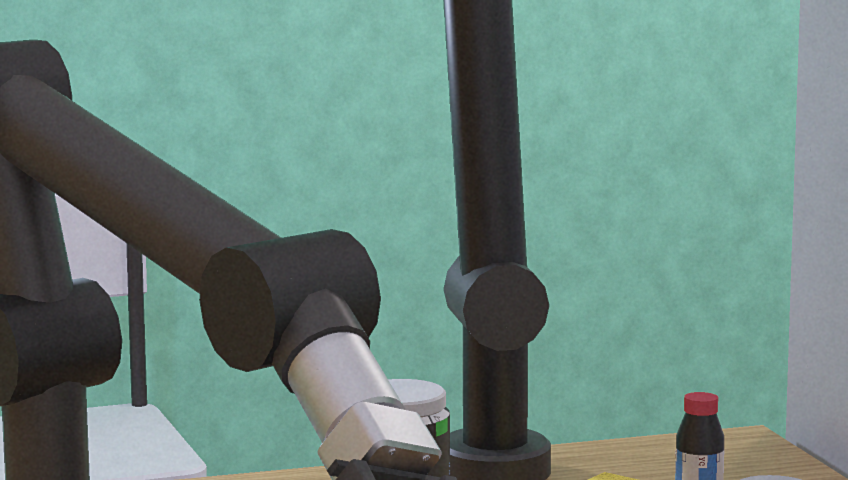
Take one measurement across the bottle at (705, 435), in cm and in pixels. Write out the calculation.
True size ~ 4.2 cm
Opposite edges: (676, 435), (724, 436)
Size in the image = sqrt((724 - 676)**2 + (436 - 435)**2) = 48 px
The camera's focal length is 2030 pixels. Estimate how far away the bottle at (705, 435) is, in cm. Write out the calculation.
Distance = focal length * true size / size in the image = 2030 * 4.2 / 48 = 177.6 cm
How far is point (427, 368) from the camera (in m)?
4.30
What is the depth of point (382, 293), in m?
4.23
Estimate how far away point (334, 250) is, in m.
1.54
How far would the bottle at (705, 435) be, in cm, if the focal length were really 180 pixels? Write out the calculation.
Distance = focal length * true size / size in the image = 180 * 4.2 / 48 = 15.8 cm
